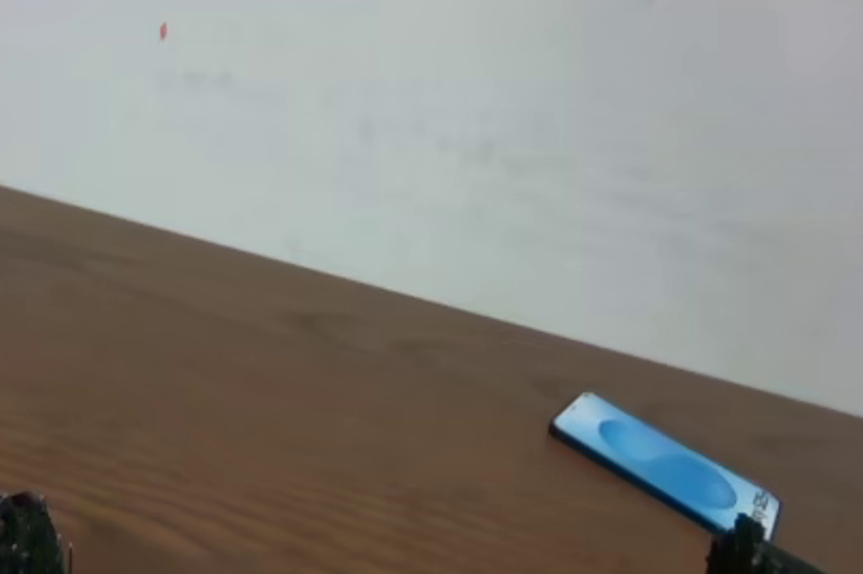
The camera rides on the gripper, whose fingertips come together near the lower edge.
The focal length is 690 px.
Query: Compute the distance along the gripper's forward axis from the finger tips to the slim blue-screened smartphone at x=678, y=473. A rough figure will do. Use a full sentence.
Result: The forward offset of the slim blue-screened smartphone at x=678, y=473 from the gripper's fingertips along the approach axis is 12 inches.
Query: Where does the slim blue-screened smartphone at x=678, y=473 sit laterally compared with the fingertips? A rough figure will do. Use a full sentence.
Result: In the left-right direction, the slim blue-screened smartphone at x=678, y=473 is displaced from the claw by 8 inches to the right.
